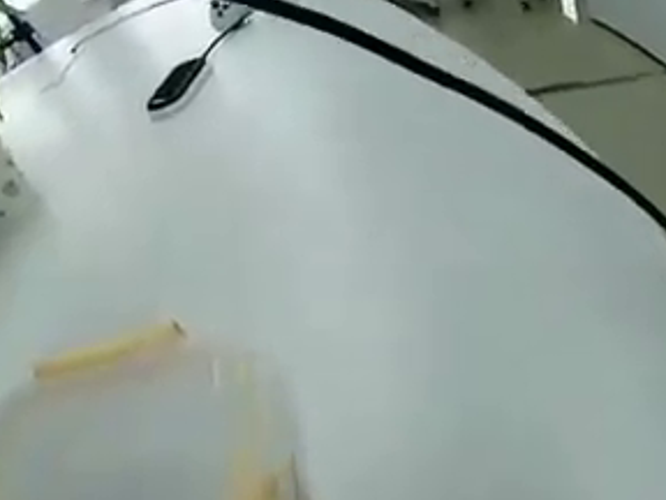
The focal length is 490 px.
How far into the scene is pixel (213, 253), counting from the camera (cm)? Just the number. 29.4
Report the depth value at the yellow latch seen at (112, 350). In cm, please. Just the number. 25.4
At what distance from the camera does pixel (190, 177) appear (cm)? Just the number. 37.0
